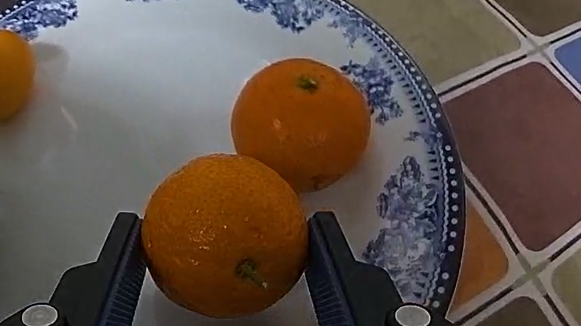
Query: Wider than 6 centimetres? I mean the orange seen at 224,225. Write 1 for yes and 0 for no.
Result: 0
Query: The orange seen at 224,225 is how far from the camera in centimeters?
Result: 10.1
